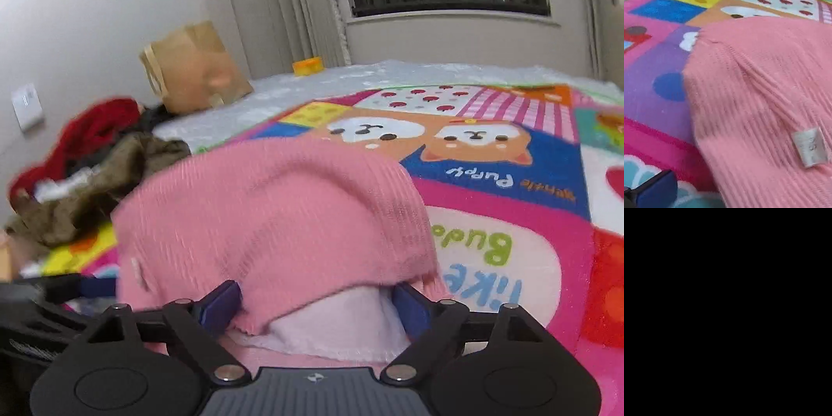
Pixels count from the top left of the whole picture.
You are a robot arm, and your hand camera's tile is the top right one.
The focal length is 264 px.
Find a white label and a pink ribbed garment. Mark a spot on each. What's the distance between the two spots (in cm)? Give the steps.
White label: pixel (809, 147), depth: about 12.5 cm
Pink ribbed garment: pixel (785, 103), depth: about 12.8 cm
Gap across the image: about 2.4 cm
Depth gap = 12.8 - 12.5 = 0.3 cm
Total distance = sqrt(gap across the image^2 + depth gap^2) = sqrt(2.4^2 + 0.3^2) = 2.4 cm
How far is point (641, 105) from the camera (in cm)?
17.6
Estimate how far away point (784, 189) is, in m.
0.12
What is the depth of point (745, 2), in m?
0.49
